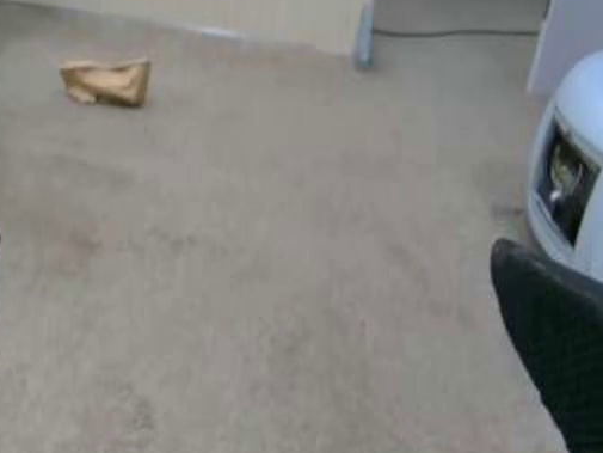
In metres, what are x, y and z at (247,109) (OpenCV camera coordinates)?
(-0.126, -0.197, 1.340)

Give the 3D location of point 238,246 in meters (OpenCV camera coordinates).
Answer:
(-0.098, 0.024, 0.886)

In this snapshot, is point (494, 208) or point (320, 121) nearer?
point (494, 208)

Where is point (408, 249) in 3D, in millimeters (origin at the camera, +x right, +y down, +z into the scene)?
(163, 29, 963)

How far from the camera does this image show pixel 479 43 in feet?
7.013

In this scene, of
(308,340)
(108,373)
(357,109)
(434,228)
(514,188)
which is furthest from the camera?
(357,109)

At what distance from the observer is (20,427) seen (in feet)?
1.814

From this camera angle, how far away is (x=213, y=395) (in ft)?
2.094

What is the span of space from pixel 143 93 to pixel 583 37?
1.183m

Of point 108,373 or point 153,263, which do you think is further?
point 153,263

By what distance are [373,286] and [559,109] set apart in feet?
1.199

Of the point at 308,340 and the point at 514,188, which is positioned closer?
the point at 308,340

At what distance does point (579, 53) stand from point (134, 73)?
3.957 ft

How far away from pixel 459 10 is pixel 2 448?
2.354 m

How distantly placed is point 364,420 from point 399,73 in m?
1.191

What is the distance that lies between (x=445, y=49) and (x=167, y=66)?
95.9cm

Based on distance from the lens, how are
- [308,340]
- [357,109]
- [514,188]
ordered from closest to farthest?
[308,340] → [514,188] → [357,109]

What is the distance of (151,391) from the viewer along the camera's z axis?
0.627 metres

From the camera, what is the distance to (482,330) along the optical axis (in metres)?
0.822

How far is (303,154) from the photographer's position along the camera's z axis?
1.191 metres

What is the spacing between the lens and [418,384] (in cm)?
71.5

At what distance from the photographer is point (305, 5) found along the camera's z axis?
1.789 m

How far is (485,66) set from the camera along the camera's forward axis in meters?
1.916
